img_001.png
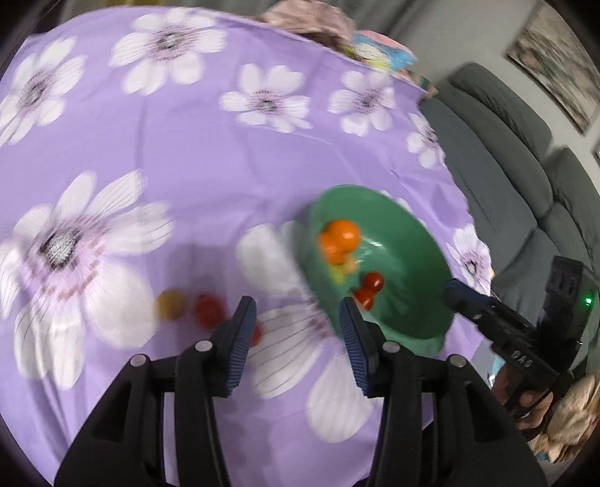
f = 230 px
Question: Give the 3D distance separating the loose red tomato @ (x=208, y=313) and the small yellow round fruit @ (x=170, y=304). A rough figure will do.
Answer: 3 cm

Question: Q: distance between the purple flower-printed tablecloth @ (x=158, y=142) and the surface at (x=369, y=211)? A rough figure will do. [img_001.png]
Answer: 33 cm

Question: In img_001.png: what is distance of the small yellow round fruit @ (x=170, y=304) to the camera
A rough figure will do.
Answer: 16 cm

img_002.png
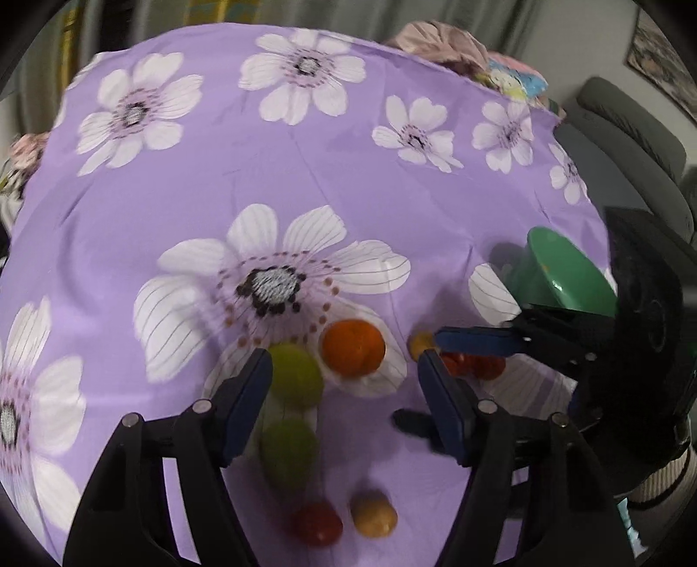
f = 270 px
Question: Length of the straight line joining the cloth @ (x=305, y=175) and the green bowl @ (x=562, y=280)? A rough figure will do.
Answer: 41 cm

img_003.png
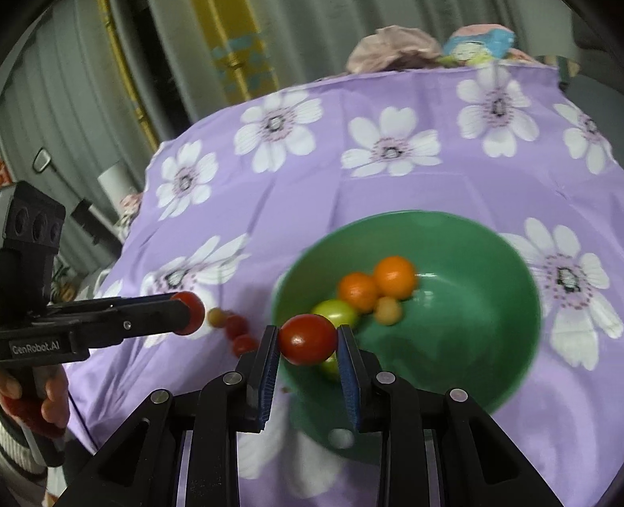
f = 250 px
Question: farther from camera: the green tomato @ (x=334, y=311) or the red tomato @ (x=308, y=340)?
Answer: the green tomato

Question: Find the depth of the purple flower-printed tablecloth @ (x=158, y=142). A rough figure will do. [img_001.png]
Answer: 27 cm

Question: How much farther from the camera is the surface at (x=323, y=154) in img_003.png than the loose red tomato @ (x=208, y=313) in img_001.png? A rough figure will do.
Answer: 40 cm

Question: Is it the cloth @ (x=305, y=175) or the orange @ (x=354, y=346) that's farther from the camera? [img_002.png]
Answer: the cloth

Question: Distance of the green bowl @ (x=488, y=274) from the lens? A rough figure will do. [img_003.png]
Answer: 18 cm

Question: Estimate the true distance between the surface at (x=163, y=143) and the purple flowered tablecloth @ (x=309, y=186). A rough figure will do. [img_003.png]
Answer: 65 cm

